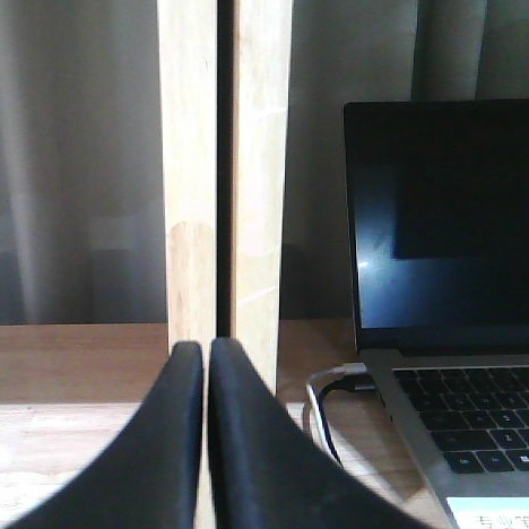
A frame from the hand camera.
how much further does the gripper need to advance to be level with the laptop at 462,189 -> 33.3 centimeters.
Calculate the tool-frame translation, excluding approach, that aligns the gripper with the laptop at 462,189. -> Right: 21.4 centimeters, then down: 5.8 centimeters.
